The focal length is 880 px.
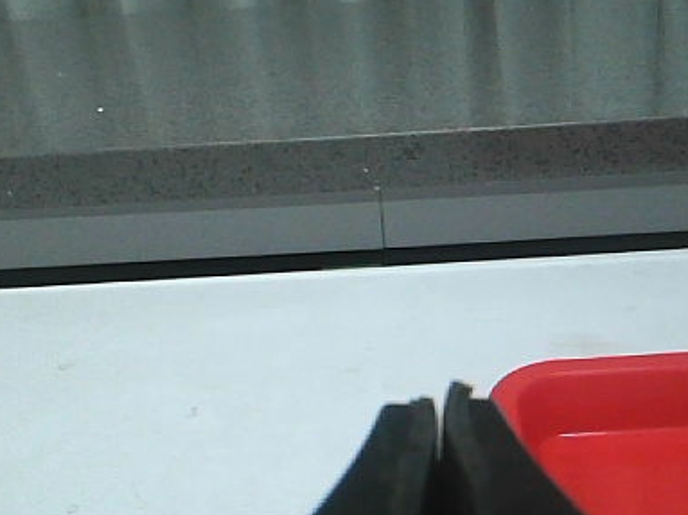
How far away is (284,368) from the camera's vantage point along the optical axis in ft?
1.680

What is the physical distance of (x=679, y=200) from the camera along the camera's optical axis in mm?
584

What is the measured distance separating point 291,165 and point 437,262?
12.3 centimetres

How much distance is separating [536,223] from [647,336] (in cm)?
13.1

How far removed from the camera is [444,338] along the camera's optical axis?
52.4 cm

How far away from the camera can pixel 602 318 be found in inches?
20.65

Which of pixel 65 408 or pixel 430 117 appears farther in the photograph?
pixel 430 117

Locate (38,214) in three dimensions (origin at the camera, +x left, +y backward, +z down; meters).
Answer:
(0.204, -0.627, -0.029)

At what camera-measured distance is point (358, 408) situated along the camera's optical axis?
0.469 meters

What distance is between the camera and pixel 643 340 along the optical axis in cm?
49.6

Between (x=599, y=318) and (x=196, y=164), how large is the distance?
0.919 ft

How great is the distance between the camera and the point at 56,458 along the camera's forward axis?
0.458m

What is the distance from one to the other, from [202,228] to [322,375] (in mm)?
173

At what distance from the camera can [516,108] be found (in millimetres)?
609

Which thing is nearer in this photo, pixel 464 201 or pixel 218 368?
pixel 218 368

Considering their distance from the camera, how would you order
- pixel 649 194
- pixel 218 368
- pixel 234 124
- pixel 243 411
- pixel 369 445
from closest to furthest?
1. pixel 369 445
2. pixel 243 411
3. pixel 218 368
4. pixel 649 194
5. pixel 234 124

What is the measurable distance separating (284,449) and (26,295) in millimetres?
273

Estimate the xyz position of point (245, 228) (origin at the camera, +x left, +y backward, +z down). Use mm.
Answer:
(68, -622, -20)

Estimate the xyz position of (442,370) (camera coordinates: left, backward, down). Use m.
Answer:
(-0.055, -0.492, 0.063)

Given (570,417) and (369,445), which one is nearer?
(369,445)

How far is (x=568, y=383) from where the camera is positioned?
0.417 m

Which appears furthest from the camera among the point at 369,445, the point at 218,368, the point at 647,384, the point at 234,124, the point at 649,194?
the point at 234,124

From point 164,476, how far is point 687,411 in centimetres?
25.2
